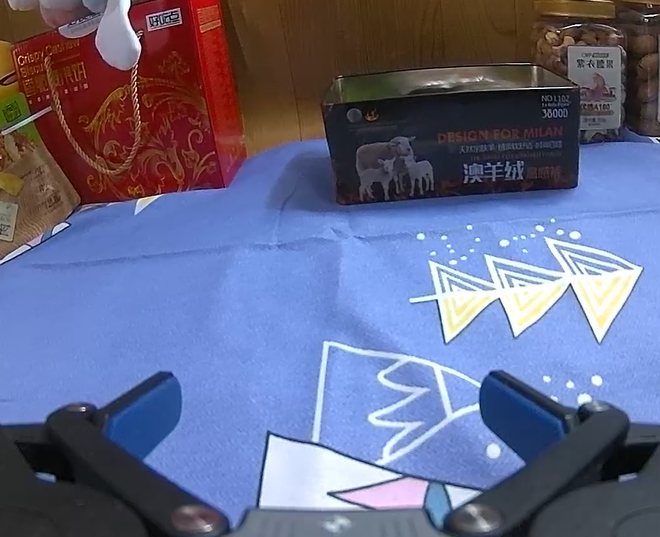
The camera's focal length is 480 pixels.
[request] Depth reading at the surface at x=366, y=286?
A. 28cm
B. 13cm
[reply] A
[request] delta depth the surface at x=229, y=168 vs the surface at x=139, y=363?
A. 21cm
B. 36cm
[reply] A
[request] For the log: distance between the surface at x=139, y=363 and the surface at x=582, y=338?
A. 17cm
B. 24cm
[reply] B
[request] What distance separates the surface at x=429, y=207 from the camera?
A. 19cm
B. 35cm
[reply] B
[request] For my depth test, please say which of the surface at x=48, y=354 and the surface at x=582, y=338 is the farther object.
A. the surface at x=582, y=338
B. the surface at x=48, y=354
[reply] B
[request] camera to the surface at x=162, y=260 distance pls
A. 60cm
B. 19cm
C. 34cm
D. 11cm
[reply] C
